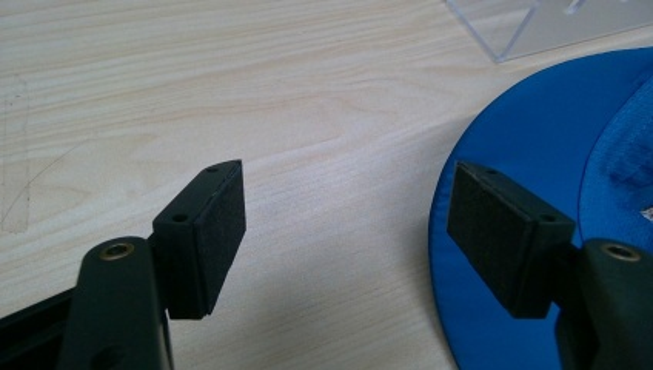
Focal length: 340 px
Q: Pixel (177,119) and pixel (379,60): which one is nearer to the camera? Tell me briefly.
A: That's pixel (177,119).
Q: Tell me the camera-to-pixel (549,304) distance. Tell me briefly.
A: Roughly 7.5 centimetres from the viewpoint.
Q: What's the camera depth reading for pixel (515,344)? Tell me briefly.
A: Approximately 12.1 centimetres.
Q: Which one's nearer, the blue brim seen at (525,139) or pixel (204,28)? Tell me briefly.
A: The blue brim seen at (525,139).
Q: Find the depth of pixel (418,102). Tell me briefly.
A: 17.8 centimetres.
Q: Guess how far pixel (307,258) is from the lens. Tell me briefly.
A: 13.5 centimetres.
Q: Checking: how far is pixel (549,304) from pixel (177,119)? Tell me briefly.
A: About 16.3 centimetres apart.
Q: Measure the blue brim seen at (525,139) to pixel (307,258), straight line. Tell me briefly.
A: About 9.7 centimetres.
